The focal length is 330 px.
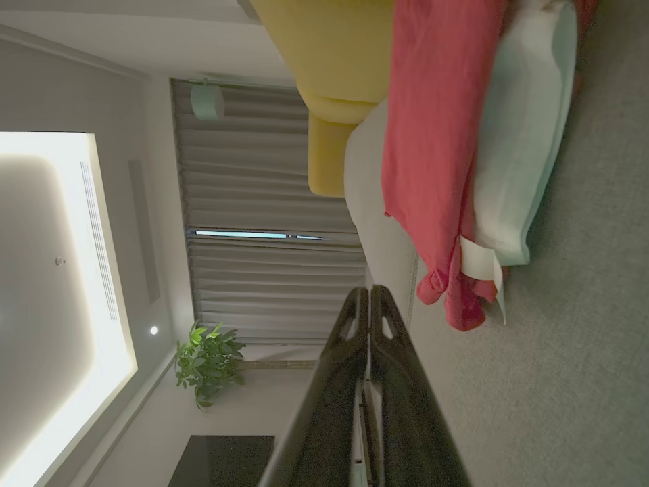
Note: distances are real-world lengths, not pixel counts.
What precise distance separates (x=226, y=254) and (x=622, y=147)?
4046mm

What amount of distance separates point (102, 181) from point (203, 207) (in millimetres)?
991

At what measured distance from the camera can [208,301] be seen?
4.126 meters

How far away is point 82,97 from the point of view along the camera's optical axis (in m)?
2.737

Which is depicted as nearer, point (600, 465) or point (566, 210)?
point (600, 465)

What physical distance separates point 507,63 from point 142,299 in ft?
13.287

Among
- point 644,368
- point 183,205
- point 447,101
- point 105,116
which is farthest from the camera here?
point 183,205

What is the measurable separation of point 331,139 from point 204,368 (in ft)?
8.040

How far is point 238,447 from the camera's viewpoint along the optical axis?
2683 millimetres

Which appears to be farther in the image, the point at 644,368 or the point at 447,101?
the point at 447,101

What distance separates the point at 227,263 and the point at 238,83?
1882mm

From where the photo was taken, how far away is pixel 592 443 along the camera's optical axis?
117mm

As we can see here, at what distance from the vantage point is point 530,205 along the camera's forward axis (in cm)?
15.3

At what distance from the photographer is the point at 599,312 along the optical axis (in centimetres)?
12.2

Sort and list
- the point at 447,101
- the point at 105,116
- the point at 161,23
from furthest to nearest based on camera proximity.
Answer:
the point at 105,116, the point at 161,23, the point at 447,101

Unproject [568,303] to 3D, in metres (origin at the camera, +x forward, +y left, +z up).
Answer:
(0.139, -0.112, -0.027)

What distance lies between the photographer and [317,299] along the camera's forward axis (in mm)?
4086

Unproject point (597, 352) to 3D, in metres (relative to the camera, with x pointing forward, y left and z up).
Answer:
(0.121, -0.113, -0.045)

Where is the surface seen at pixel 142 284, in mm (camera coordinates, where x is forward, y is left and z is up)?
(3626, 1860, -429)

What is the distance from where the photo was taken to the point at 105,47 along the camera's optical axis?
237.8 cm

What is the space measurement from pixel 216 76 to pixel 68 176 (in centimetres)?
141.9

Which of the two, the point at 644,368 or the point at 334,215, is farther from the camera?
the point at 334,215

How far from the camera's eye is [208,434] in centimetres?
289.7
